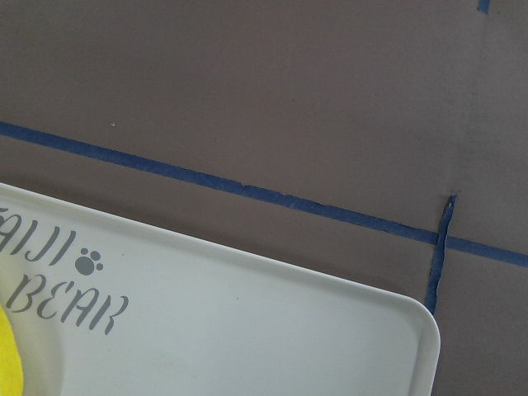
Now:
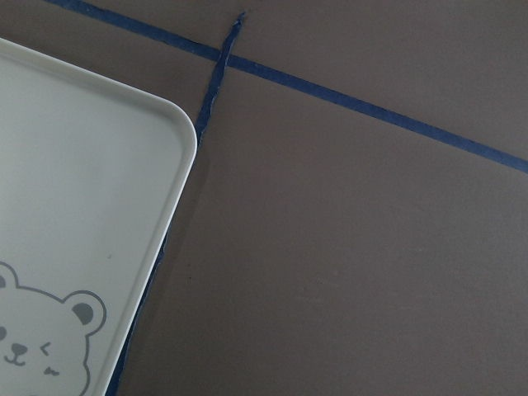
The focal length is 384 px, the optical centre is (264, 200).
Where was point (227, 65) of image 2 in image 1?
[446, 247]
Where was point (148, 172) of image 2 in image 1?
[388, 367]
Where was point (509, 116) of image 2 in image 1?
out of view
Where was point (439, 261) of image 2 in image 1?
out of view
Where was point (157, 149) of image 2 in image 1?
[394, 342]
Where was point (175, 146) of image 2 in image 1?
[410, 337]
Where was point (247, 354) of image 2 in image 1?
out of view
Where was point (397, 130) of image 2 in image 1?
out of view
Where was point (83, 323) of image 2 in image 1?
out of view
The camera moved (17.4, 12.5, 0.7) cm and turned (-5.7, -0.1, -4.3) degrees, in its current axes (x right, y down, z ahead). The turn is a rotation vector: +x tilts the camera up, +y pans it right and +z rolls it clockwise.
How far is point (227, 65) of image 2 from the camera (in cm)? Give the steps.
In image 1: (446, 247)
Lens distortion: small
With the camera's turn undone = (446, 247) rotated by (5.7, 0.1, 4.3) degrees = (443, 222)
Parallax in x = 443 - 227 = 216 px
Pixels from centre = 443 - 264 = 179 px
Depth = (focal length * move right - pixels from centre * move ahead) / parallax = (384 * 17.4 - 179 * 0.7) / 216 = (6681.6 - 125.3) / 216 = 6556.3 / 216 = 30.4 cm
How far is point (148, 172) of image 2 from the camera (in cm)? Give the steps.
In image 1: (388, 367)
Lens distortion: small
With the camera's turn undone = (388, 367) rotated by (5.7, 0.1, 4.3) degrees = (373, 332)
Parallax in x = 373 - 148 = 225 px
Pixels from centre = 373 - 264 = 109 px
Depth = (focal length * move right - pixels from centre * move ahead) / parallax = (384 * 17.4 - 109 * 0.7) / 225 = (6681.6 - 76.3) / 225 = 6605.3 / 225 = 29.4 cm
